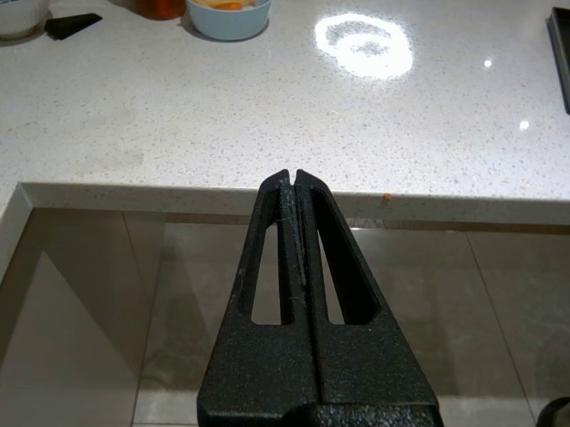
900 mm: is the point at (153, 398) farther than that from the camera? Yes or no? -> yes
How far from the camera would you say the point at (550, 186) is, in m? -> It's about 0.450 m away.
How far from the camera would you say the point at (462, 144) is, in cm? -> Approximately 48.1 cm.
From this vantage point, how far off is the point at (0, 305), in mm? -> The depth is 399 mm.
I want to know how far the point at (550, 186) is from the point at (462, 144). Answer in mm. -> It's about 90 mm.
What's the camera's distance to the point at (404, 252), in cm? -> 149.6 cm.
